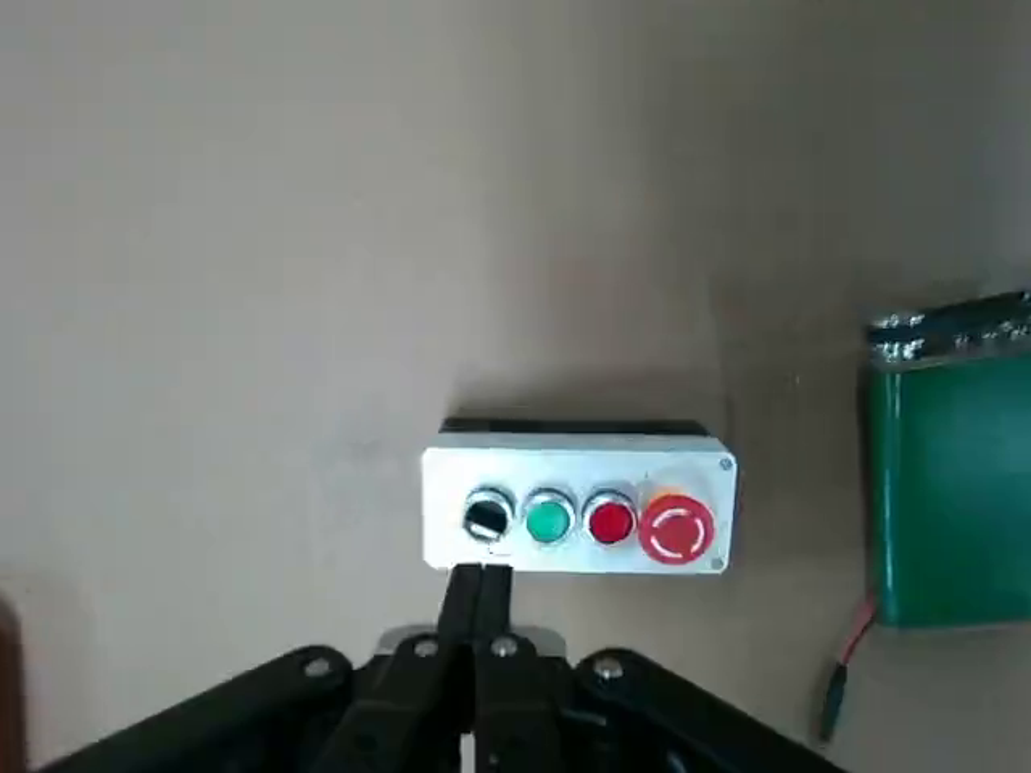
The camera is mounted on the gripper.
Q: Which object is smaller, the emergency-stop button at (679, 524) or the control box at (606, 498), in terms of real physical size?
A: the emergency-stop button
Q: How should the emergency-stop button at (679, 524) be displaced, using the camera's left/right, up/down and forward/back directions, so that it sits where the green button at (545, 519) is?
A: left: 6.8 cm, up: 0.0 cm, forward: 1.2 cm
